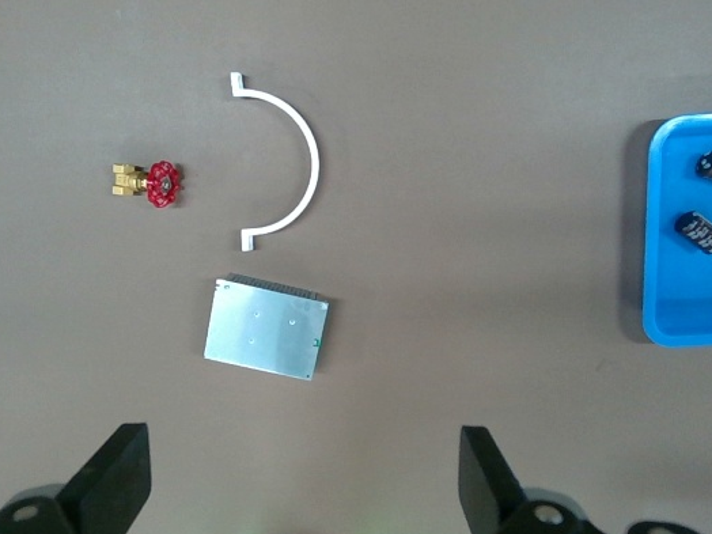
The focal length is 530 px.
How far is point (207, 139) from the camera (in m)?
0.61
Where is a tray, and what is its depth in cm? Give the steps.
Position in the image: (686, 318)
Endpoints: (704, 114), (704, 344)
Span in the image = 344 - 114 = 230 px
Actual span ~ 26.0 cm
Depth = focal length * actual span / span in the image = 530 * 26.0 / 230 = 59.9 cm
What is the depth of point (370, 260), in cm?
62.9
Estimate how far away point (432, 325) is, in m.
0.64
